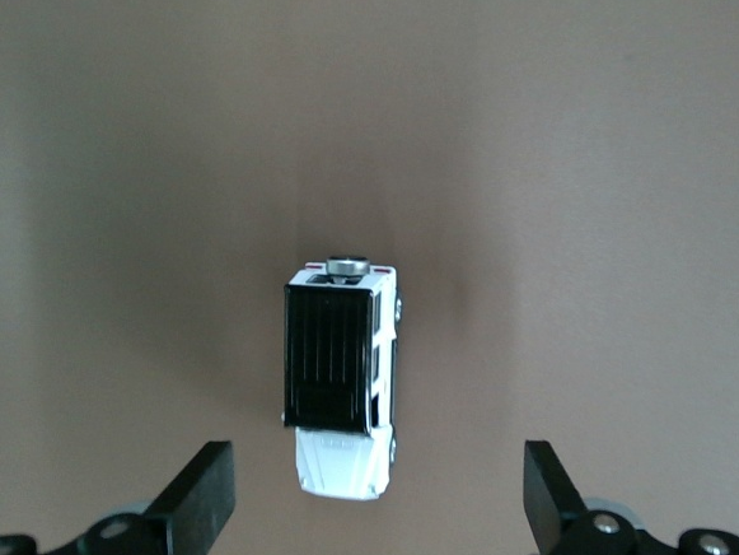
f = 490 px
- How far vertically does the white jeep toy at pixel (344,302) sit from the gripper's forward line, in the gripper's own frame, in inches? Format: JSON Use signs: + is up.
- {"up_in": 1.5}
- Which way should the end effector shift to line up with the white jeep toy, left or right? Format: JSON
- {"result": "left"}
- How far ahead along the tool axis is the white jeep toy from the TCP, in inches? Format: JSON
- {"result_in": 2.6}
